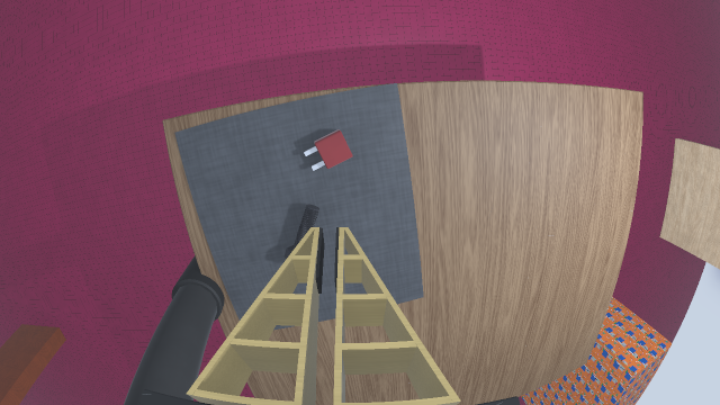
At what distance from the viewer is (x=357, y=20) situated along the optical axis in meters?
1.03

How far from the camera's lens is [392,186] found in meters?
0.46

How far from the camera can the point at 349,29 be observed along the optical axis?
103.8 centimetres

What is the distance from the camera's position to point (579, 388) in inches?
44.73

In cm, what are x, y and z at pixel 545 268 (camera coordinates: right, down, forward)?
(38.3, 13.6, 56.5)

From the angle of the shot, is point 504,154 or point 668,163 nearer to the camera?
point 504,154

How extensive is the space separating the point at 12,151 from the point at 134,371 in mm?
1419

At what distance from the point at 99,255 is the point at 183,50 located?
40.31 inches

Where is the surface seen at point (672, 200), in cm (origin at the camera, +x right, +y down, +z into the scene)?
(240.2, -1.3, 157.3)

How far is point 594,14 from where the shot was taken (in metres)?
1.13

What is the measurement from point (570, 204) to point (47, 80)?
194.2cm

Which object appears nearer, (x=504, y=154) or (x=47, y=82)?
(x=504, y=154)

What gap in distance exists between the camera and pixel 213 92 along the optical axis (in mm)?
1030

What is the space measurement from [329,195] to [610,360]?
1.45m

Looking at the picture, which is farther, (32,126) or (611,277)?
(32,126)

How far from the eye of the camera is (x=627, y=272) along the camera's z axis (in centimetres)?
173.6

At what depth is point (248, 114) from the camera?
396 mm
